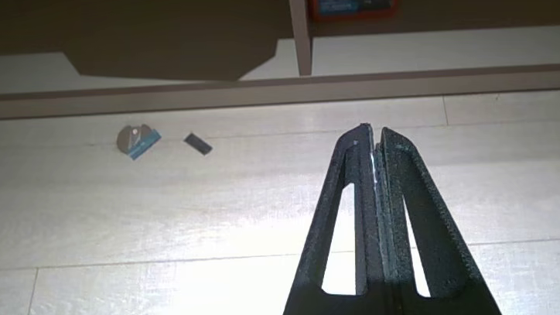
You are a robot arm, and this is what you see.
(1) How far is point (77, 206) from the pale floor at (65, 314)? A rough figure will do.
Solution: 16 cm.
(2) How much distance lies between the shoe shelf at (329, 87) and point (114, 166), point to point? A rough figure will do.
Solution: 36 cm.
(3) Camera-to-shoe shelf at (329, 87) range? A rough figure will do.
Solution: 78 cm.
